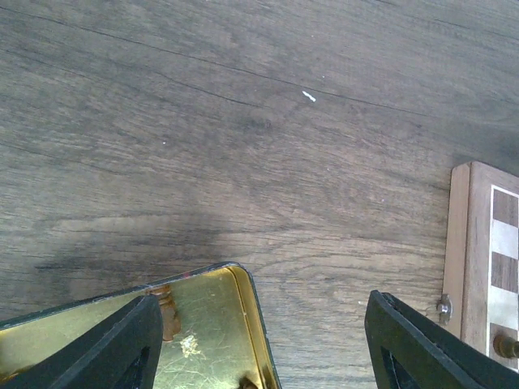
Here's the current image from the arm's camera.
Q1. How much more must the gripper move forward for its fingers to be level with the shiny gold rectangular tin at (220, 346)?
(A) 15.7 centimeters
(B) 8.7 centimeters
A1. B

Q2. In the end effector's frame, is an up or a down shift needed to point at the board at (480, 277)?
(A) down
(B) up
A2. A

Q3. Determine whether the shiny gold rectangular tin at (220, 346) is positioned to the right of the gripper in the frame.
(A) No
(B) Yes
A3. A

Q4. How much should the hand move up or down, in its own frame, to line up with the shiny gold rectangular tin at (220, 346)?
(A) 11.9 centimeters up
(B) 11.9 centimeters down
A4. B

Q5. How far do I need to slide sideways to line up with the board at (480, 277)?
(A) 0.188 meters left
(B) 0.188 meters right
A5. B

